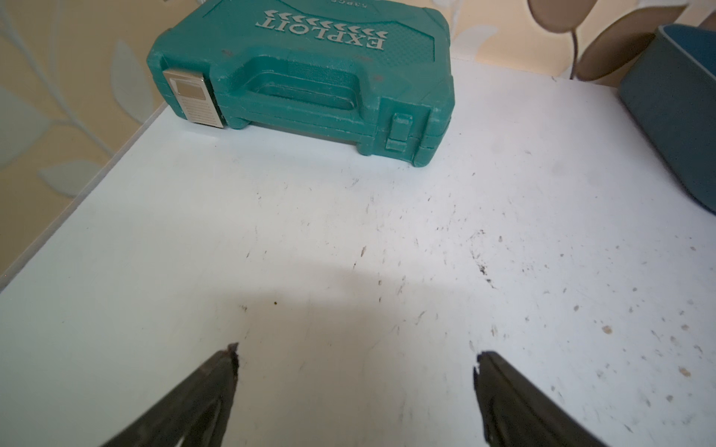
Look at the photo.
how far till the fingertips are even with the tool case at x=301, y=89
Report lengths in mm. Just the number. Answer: 184
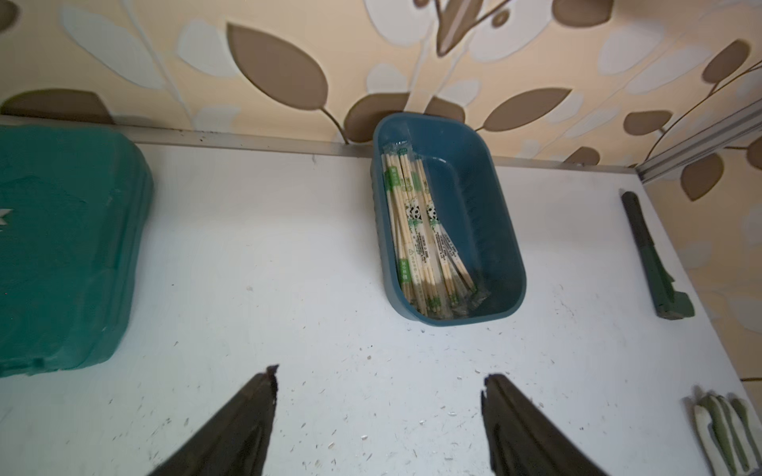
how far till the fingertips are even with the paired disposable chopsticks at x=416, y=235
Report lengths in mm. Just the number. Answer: 246
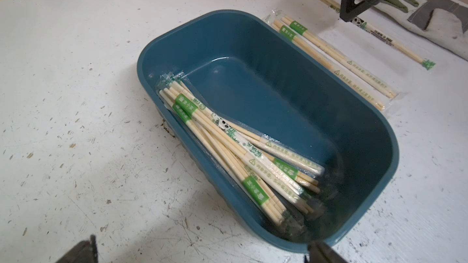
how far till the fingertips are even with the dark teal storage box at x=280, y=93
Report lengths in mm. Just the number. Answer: 220
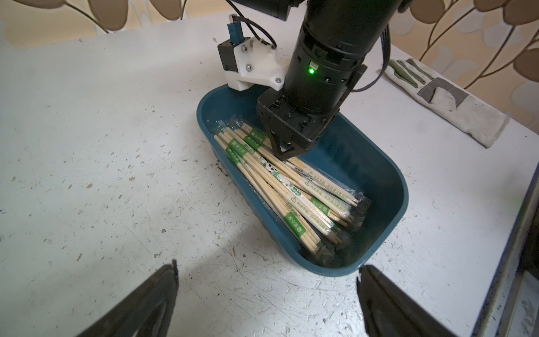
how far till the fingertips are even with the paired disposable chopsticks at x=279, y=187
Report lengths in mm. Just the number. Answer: 151
